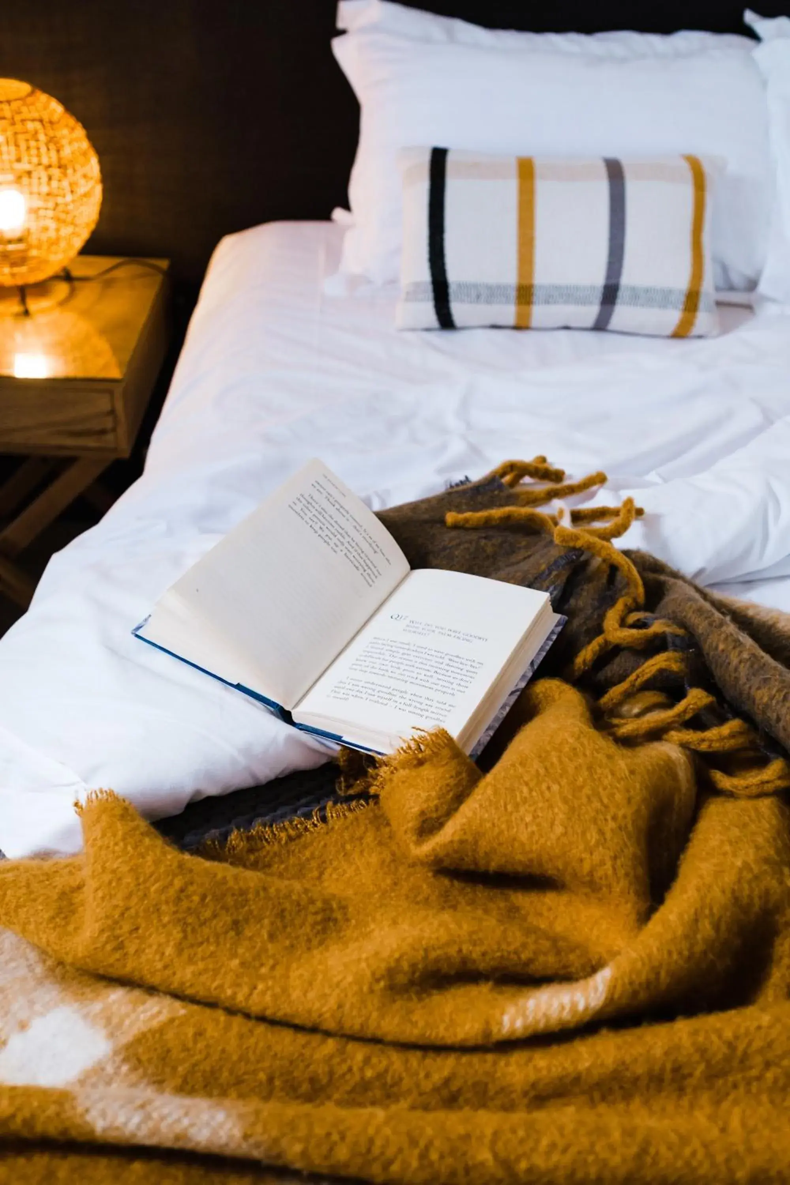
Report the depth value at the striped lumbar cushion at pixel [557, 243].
approximately 242.0cm

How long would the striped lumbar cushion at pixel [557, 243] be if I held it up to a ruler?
approximately 48.0cm

